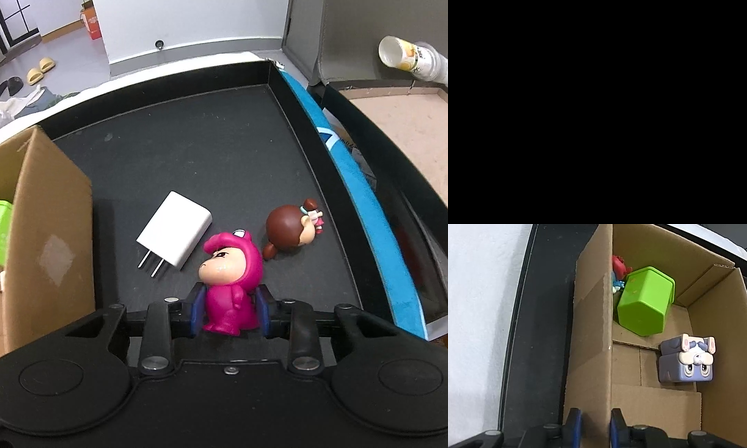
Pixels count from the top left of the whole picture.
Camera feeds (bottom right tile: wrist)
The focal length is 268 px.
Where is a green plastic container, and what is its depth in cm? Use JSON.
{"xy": [646, 300], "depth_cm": 24.0}
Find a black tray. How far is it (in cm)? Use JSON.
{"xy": [531, 312], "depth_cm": 25.4}
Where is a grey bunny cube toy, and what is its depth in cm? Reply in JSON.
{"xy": [687, 361], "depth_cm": 24.4}
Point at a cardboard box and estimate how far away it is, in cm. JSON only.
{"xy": [595, 341], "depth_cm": 17.3}
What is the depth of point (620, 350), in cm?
26.8
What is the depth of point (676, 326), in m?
0.31
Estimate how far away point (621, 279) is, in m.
0.25
